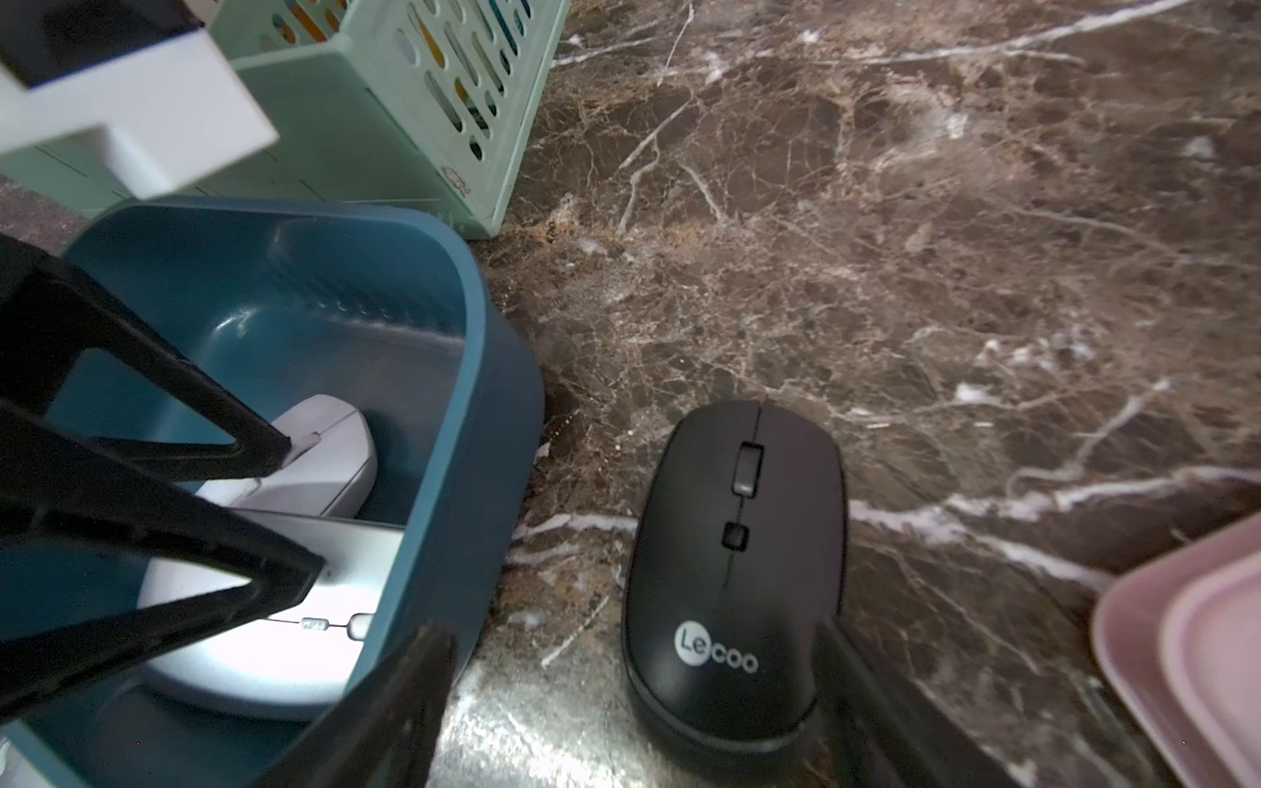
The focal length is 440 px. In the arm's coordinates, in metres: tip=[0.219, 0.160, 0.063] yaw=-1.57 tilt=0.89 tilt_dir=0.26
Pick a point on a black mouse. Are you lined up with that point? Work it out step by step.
Black mouse: at (737, 562)
Going straight down, the gripper lands at: (654, 637)
Gap right in the image ≈ 0.023 m
Gap up in the image ≈ 0.018 m
Image right, in the arm's axes = (cos(yaw), sin(yaw)) = (cos(-1.57), sin(-1.57)) = (0.001, -1.000)
Image up, in the arm's axes = (-sin(yaw), cos(yaw)) = (1.000, 0.001)
Move = gap right × image right + gap up × image up = 0.023 × (0.001, -1.000) + 0.018 × (1.000, 0.001) = (0.018, -0.023) m
Target = tip + move = (0.219, 0.160) + (0.018, -0.023) = (0.237, 0.137) m
Length of the move = √(0.018² + (-0.023)²) = 0.029 m
Lined up (within 0.02 m)? 0.029 ≥ 0.02, so no
